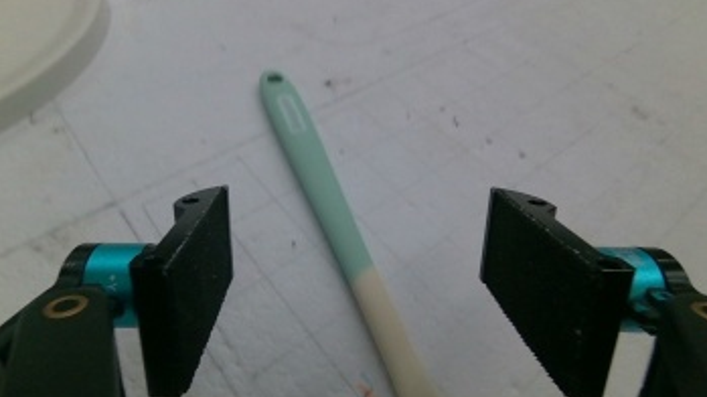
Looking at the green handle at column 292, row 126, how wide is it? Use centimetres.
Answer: 1.3
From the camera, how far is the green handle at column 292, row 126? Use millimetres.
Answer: 174
